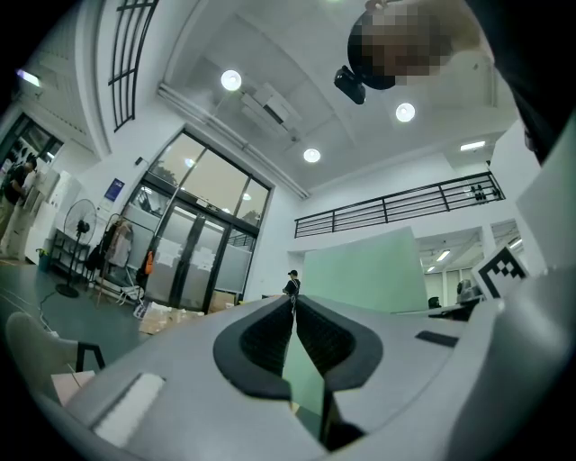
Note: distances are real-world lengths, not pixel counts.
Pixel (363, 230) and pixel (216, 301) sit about 361 cm from each other.
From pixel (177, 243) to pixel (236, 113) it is 394 cm.
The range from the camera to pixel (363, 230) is 297 cm.
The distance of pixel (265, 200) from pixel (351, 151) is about 328 cm.
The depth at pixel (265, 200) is 443 cm.
